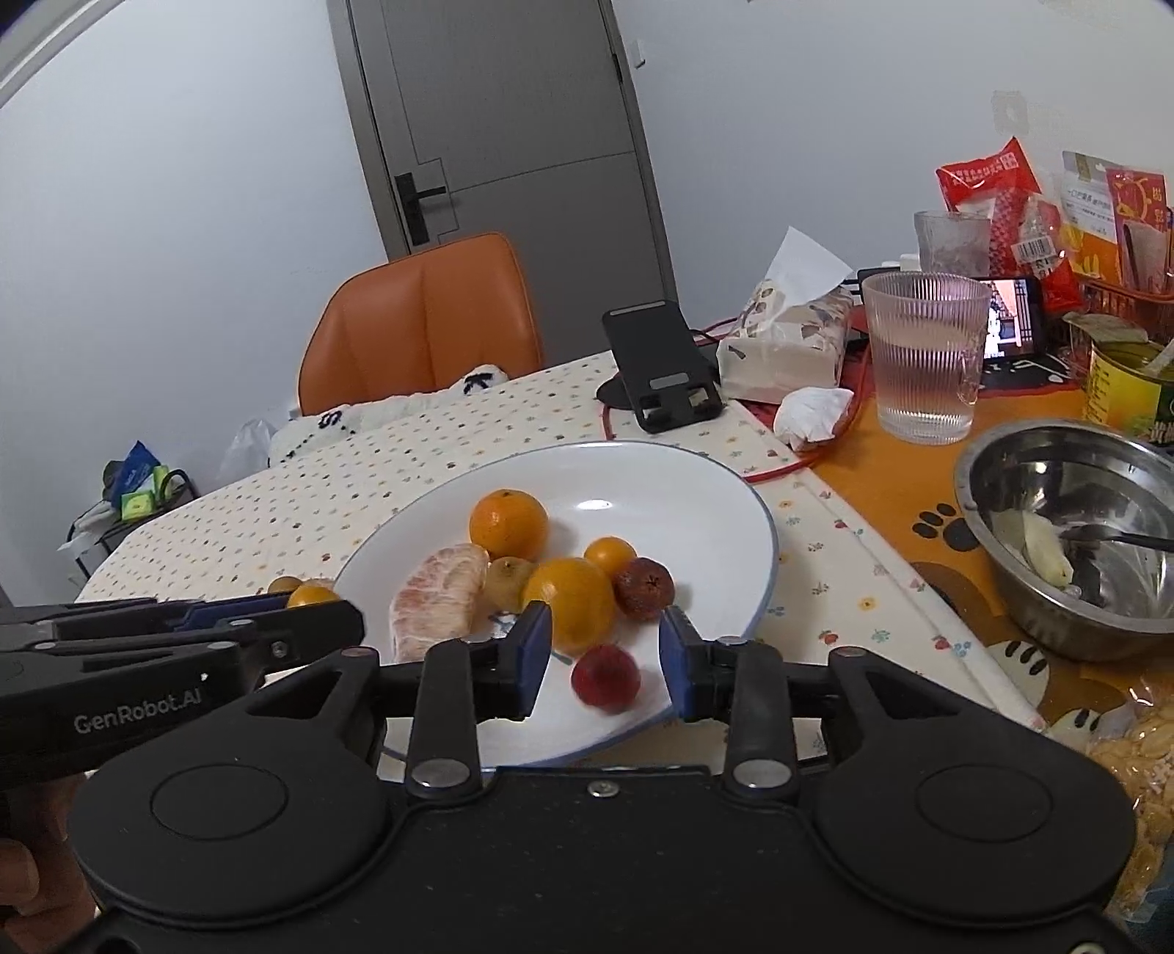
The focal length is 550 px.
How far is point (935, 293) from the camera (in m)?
0.312
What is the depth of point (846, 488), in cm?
29.3
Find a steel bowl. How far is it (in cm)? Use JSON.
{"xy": [1018, 580], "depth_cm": 14.8}
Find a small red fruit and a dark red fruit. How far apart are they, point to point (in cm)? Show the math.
Small red fruit: at (606, 676), depth ≈ 18.0 cm
Dark red fruit: at (644, 578), depth ≈ 22.4 cm
Offset across the image ≈ 3.1 cm
Depth offset = 22.4 - 18.0 = 4.4 cm
Distance = √(offset across the image² + depth offset²) = √(3.1² + 4.4²) = 5.4 cm
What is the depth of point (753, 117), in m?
0.963
